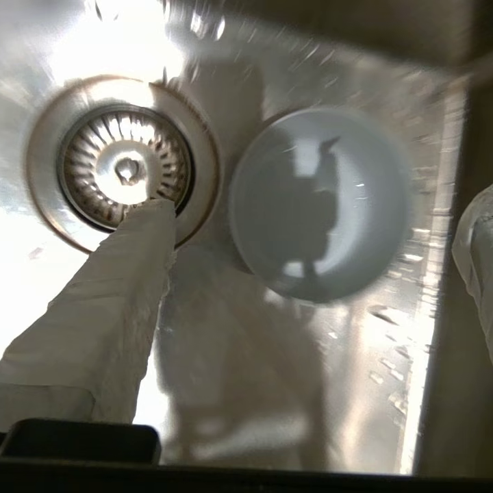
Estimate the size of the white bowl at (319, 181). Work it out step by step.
Actual span ≈ 14.3 cm
Edges: (319, 108), (319, 301)
Span in pixels = 301 − 108 = 193 px
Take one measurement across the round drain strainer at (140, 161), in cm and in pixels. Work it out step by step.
Actual span ≈ 8.5 cm
Edges: (61, 182), (188, 150)
Span in pixels = √((188 − 61)² + (182 − 150)²) = 131 px
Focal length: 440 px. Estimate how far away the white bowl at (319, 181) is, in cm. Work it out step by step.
Distance from the camera = focal length × actual span / span in pixels = 440 × 14.3 / 193 = 32.6 cm
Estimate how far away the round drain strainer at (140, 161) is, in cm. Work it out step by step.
Distance from the camera = focal length × actual span / span in pixels = 440 × 8.5 / 131 = 28.5 cm
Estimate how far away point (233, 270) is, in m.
0.319
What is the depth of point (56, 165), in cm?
28.5
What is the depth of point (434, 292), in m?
0.357
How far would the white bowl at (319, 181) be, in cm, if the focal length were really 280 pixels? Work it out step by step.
Distance from the camera = focal length × actual span / span in pixels = 280 × 14.3 / 193 = 20.7 cm
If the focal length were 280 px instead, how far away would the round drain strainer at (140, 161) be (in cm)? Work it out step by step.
Distance from the camera = focal length × actual span / span in pixels = 280 × 8.5 / 131 = 18.2 cm
